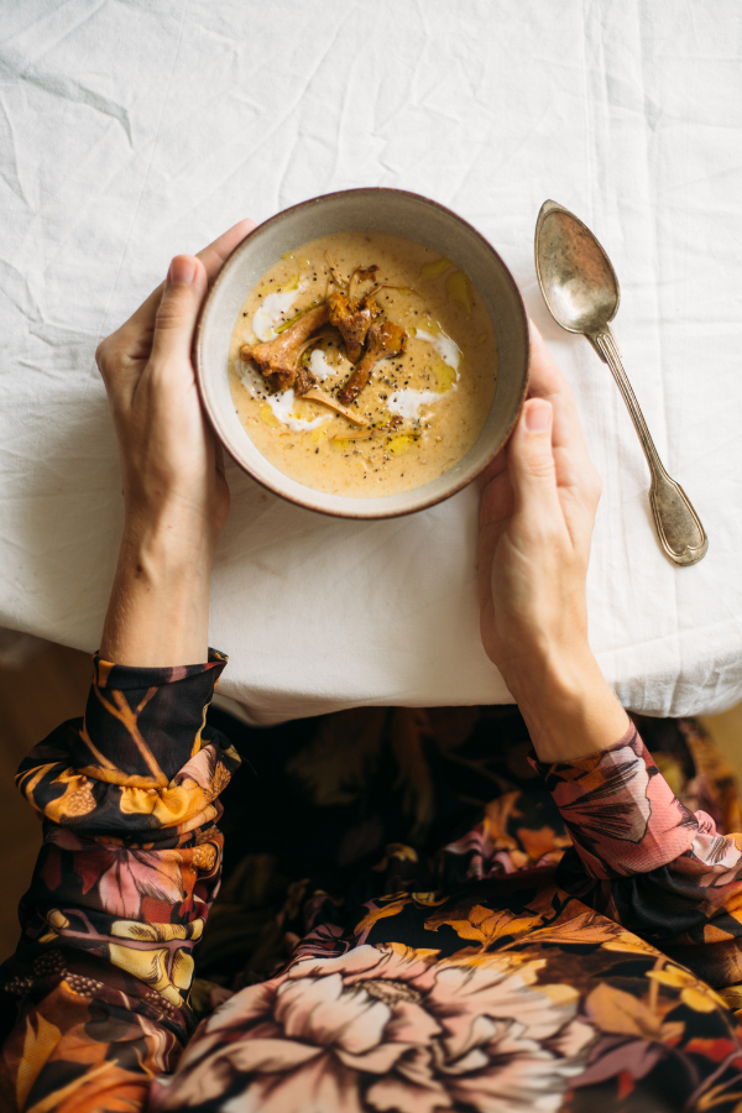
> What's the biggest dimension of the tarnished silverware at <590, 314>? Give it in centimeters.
about 19.0 cm
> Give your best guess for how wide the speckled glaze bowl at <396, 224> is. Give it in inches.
about 5.7 in
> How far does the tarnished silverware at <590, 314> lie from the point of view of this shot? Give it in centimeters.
about 38.5 cm
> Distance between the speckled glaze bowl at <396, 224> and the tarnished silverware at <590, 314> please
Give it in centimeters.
about 10.6 cm
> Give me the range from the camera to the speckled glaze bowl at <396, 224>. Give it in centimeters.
about 35.6 cm
